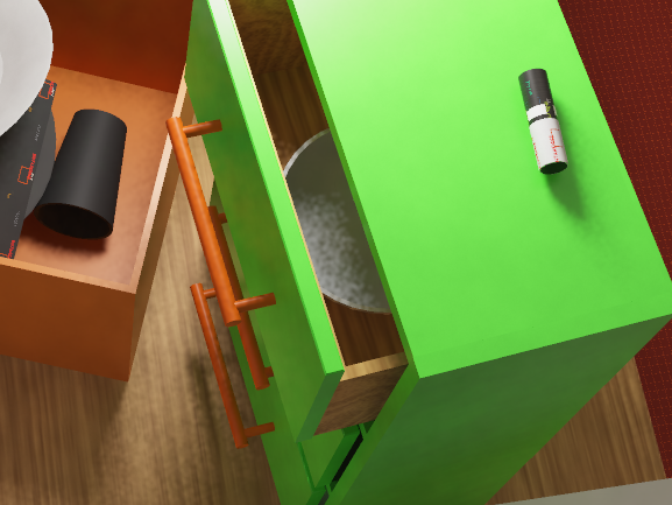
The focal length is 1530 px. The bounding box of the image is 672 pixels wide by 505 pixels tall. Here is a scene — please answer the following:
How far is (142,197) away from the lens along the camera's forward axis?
1.44m

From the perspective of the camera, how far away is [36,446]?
4.389ft

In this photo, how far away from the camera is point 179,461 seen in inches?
53.21

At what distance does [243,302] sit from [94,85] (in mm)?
569

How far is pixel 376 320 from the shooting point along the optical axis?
106.3 centimetres

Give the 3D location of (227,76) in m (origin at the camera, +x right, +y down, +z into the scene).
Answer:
(-0.068, -0.111, 0.966)

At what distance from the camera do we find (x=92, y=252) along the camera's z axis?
55.58 inches

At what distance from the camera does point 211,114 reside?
1.05 metres

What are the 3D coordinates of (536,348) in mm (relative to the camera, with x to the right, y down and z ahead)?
(117, 56, 898)

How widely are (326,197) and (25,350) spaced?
38.9 centimetres

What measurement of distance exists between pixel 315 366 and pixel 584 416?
1.885 feet

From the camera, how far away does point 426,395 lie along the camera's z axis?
92.5 cm

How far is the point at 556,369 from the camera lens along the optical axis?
3.161ft

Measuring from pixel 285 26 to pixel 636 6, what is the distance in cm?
150.5

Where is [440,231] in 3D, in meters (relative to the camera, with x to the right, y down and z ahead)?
(0.063, -0.013, 0.919)

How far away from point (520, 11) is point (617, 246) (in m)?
0.17

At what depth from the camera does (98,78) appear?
1482mm
